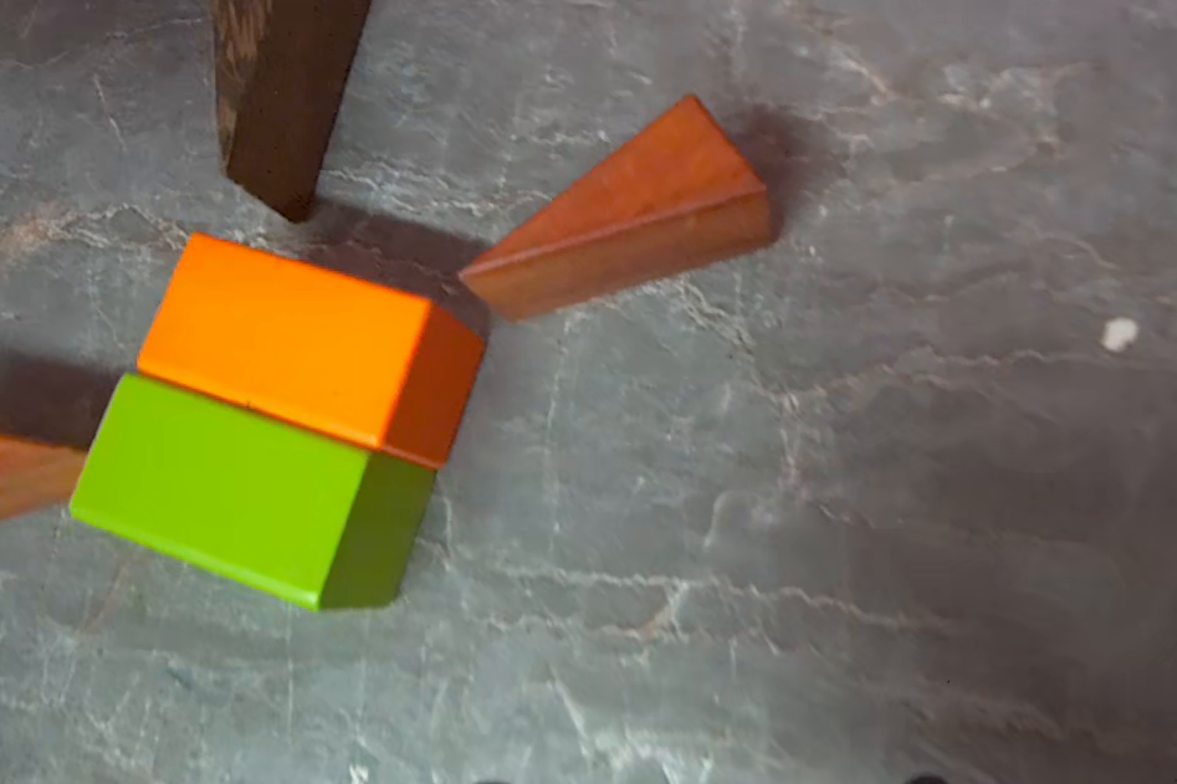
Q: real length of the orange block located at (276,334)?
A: 6 cm
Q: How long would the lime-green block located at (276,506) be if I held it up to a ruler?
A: 7 cm
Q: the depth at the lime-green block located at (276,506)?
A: 16 cm
